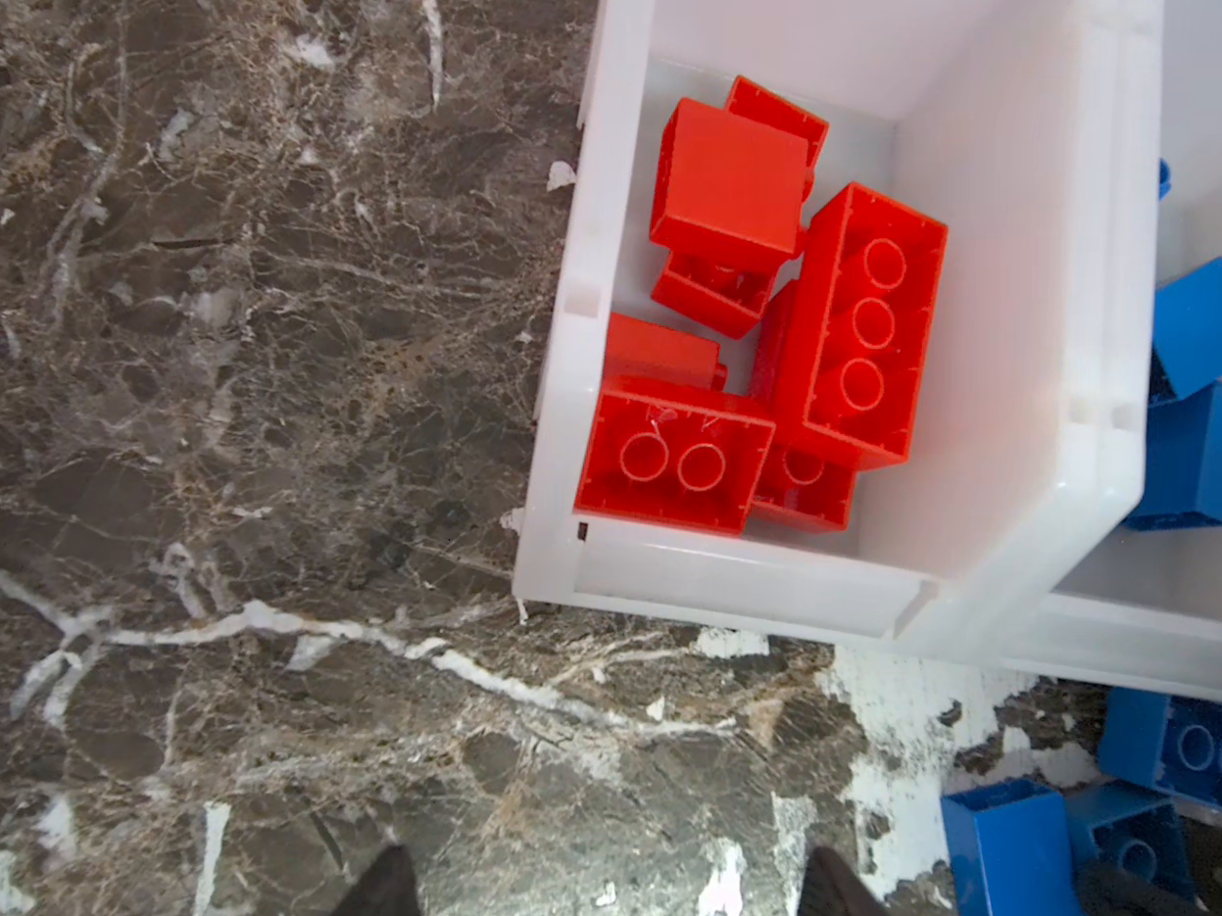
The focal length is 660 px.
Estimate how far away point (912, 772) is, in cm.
21.5
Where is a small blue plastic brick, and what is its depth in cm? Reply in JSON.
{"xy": [1004, 821], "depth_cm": 20.2}
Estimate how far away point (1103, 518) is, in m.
0.145
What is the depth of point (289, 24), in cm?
20.3
